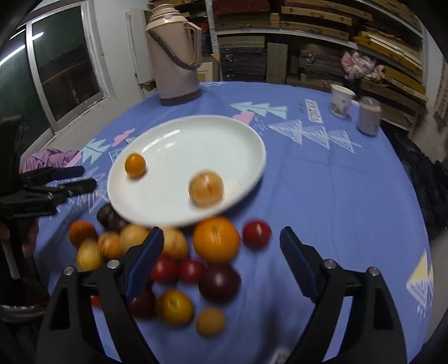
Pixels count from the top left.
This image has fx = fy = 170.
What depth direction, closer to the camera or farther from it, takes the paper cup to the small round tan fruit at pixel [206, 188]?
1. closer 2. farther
1
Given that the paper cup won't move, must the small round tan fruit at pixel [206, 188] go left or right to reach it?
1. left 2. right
2
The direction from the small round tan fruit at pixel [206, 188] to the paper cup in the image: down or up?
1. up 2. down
1
